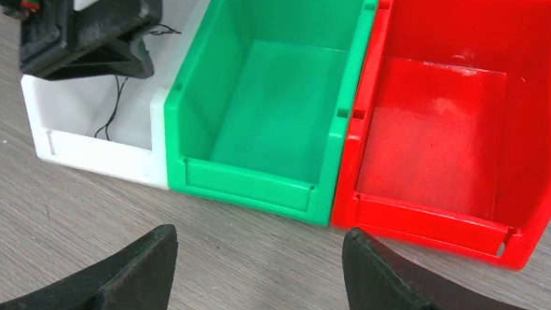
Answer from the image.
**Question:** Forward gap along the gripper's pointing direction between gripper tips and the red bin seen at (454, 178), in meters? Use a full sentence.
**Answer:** The approach depth from the fingertips to the red bin seen at (454, 178) is about 0.114m.

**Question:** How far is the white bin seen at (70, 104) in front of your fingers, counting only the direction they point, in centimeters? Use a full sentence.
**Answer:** In the gripper's forward direction, the gap from the tips to the white bin seen at (70, 104) measures 18.7cm.

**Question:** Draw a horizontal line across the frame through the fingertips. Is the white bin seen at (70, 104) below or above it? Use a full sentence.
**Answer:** The white bin seen at (70, 104) appears above the fingertips in the frame.

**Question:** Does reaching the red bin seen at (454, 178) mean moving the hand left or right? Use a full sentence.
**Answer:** Relative to the end effector, the red bin seen at (454, 178) falls on the right.

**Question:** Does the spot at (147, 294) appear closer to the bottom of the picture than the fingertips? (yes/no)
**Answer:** Yes.

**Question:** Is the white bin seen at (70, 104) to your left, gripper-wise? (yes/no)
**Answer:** Yes.

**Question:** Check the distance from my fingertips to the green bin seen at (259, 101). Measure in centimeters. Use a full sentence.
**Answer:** The distance separating the green bin seen at (259, 101) from the fingertips is 22.1cm.

